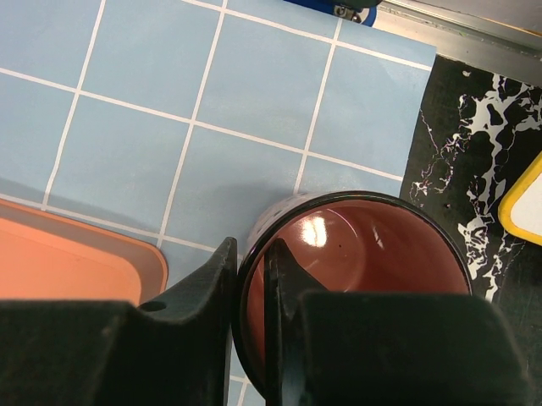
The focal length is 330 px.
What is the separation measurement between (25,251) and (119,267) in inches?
2.84

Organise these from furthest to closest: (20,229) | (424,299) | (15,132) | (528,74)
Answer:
(528,74) → (15,132) → (20,229) → (424,299)

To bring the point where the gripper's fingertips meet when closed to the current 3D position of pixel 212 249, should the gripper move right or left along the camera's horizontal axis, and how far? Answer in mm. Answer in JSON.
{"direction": "left", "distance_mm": 33}

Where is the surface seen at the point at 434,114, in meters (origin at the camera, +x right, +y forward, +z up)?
(0.119, 0.242, 0.067)

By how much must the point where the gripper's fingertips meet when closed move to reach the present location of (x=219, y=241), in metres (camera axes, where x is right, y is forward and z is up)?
(-0.028, 0.081, -0.008)

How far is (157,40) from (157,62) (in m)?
0.016

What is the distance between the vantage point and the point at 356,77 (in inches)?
9.37

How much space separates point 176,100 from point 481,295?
260mm

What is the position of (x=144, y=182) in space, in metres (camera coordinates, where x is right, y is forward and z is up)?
(-0.087, 0.228, 0.016)

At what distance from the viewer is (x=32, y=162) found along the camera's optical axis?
0.734 feet

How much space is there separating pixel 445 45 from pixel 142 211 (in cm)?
25.7

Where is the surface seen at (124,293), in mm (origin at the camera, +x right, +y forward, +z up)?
(-94, 212, -56)

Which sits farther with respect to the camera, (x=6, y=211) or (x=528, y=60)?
(x=528, y=60)

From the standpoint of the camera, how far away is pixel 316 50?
0.776 ft

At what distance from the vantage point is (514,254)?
0.244 metres

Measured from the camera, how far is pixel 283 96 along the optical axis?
23.5cm

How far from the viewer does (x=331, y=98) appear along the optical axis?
23.7 centimetres

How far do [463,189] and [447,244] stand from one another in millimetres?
149

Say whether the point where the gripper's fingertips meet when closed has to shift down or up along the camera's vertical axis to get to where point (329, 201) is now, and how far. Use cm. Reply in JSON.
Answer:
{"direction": "up", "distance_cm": 1.8}

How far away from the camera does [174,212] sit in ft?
0.751

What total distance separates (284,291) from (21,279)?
0.672ft

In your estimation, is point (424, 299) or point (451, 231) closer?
point (424, 299)

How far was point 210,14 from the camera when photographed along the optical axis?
232 mm

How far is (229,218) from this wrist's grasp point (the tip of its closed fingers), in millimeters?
85

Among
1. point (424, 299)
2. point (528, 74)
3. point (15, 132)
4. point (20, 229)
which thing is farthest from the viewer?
point (528, 74)

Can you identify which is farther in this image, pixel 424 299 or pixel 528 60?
pixel 528 60

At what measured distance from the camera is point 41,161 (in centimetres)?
22.4
